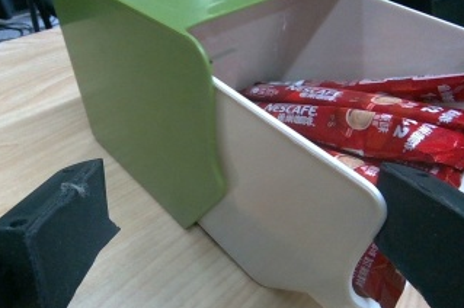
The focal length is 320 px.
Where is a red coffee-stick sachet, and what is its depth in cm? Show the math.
Location: (376, 134)
Edge pixels: (368, 155), (375, 112)
Apparent size = sqrt((375 - 368)^2 + (155 - 112)^2) = 44 px
Actual size ≈ 2.1 cm
Distance from the camera = focal length * actual size / apparent size = 320 * 2.1 / 44 = 15.3 cm
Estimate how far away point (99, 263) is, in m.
0.19
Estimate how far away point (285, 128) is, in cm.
9.1
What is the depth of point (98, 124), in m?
0.23
